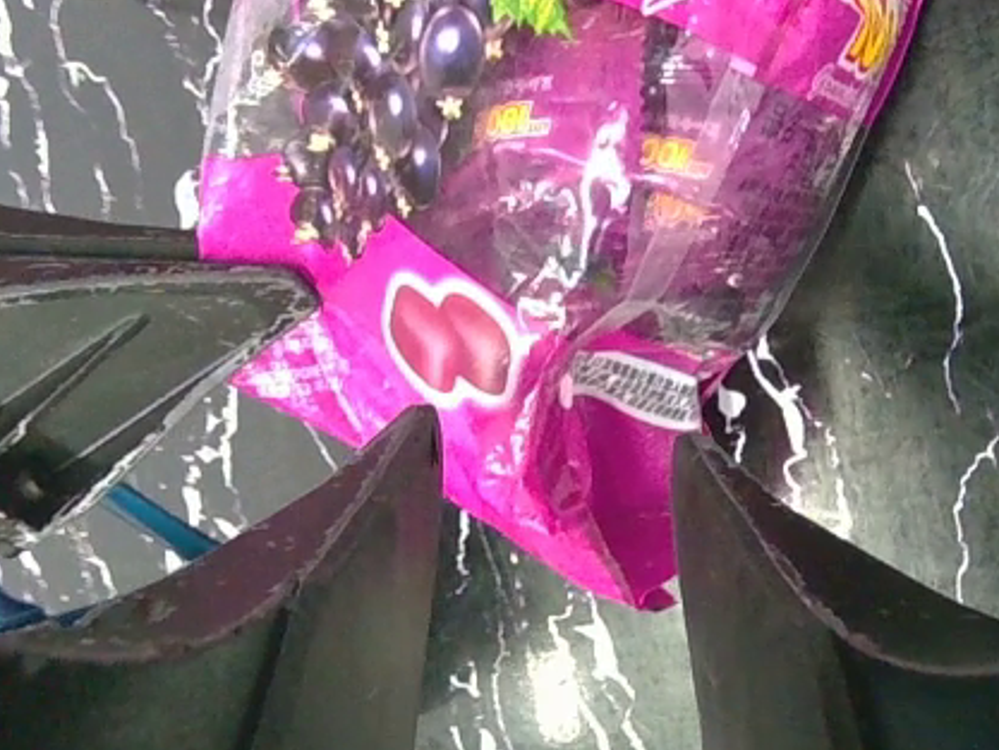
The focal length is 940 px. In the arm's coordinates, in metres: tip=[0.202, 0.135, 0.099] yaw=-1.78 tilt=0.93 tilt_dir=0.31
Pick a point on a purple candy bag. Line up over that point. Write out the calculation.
Purple candy bag: at (573, 106)
Where the gripper would land: (654, 417)
Offset right in the picture ≈ 0.000 m
Offset up in the picture ≈ 0.055 m
Picture right, in the arm's axes = (cos(yaw), sin(yaw)) = (cos(-1.78), sin(-1.78)) = (-0.208, -0.978)
Picture up, in the arm's axes = (-sin(yaw), cos(yaw)) = (0.978, -0.208)
Move = offset right × picture right + offset up × picture up = 0.000 × (-0.208, -0.978) + 0.055 × (0.978, -0.208) = (0.054, -0.011) m
Target = tip + move = (0.202, 0.135) + (0.054, -0.011) = (0.256, 0.124) m
Length of the move = √(0.054² + (-0.011)²) = 0.055 m
Lined up before the move (within 0.02 m)? 0.055 ≥ 0.02, so no
